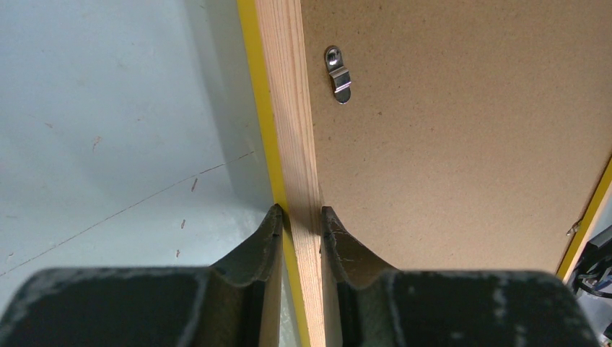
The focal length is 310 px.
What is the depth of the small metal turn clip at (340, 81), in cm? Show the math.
True size ≈ 2.4 cm
Endpoints: (331, 46), (346, 102)
Apparent size = √((346 − 331)² + (102 − 46)²) = 58 px
Distance from the camera = focal length × true size / apparent size = 310 × 2.4 / 58 = 12.8 cm
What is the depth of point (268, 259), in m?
0.09
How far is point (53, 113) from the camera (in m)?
0.10
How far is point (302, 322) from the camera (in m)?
0.19
